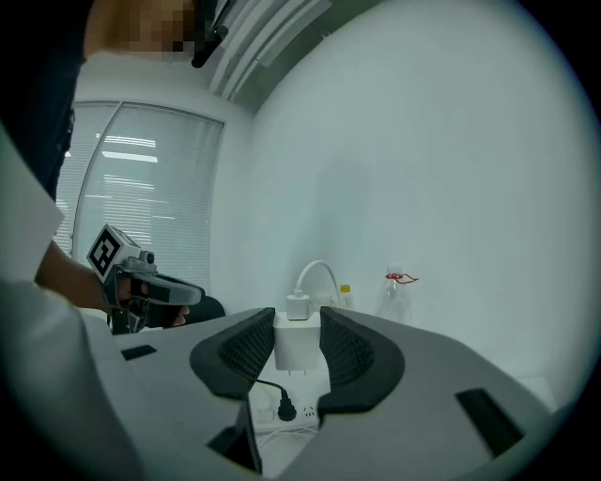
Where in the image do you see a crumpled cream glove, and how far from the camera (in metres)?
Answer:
No crumpled cream glove in view, so I can't say.
What's the distance from my viewpoint to point [273, 181]? Tell me briefly.
Answer:
In camera coordinates, point [273, 181] has a depth of 0.779 metres.
The white charger located at [297, 343] or point [408, 182]: which one is farther away from the camera? Answer in a sentence.
Answer:
For the white charger located at [297, 343] versus point [408, 182], the deeper object is point [408, 182].
